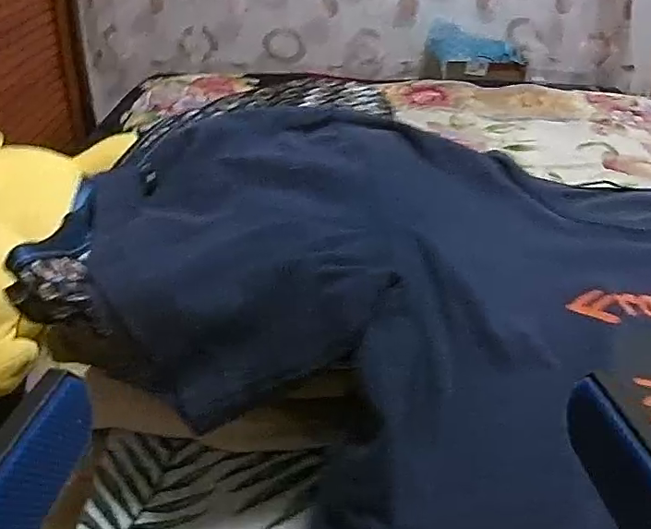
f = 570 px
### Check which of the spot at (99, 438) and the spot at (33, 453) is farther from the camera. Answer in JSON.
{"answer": "spot at (99, 438)"}

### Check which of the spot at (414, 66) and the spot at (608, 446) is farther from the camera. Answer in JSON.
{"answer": "spot at (414, 66)"}

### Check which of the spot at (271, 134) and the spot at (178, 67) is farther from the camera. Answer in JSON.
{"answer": "spot at (178, 67)"}

